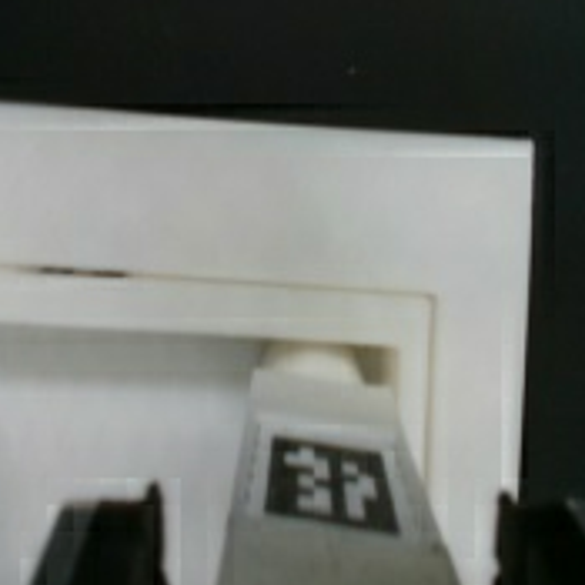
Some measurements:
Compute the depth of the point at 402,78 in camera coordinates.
approx. 0.143 m
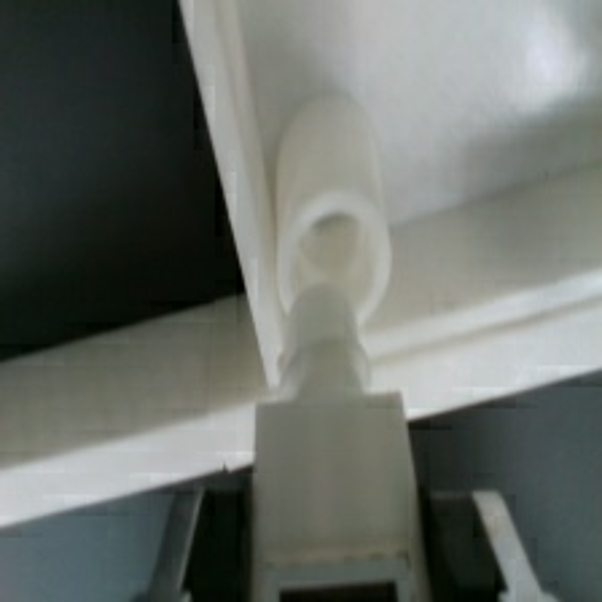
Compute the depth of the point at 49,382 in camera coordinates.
approx. 0.168 m
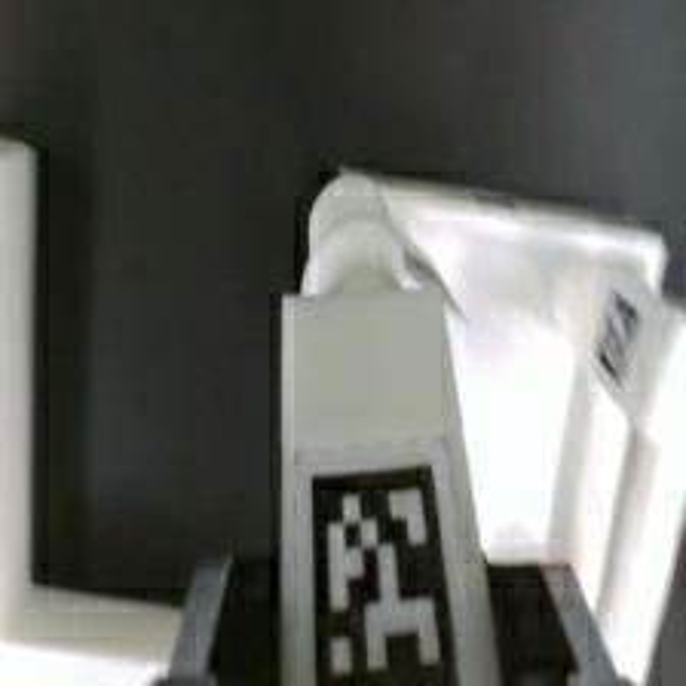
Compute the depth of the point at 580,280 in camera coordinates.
approx. 0.267 m
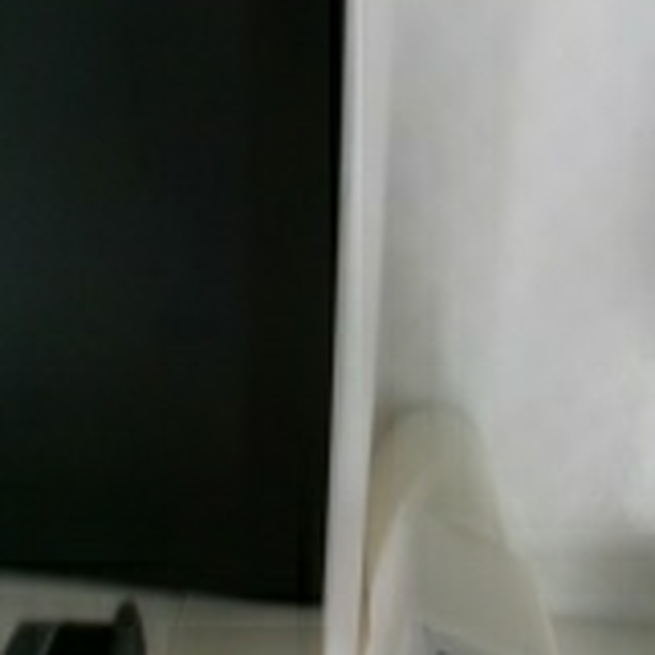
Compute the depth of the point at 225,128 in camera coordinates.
approx. 0.141 m
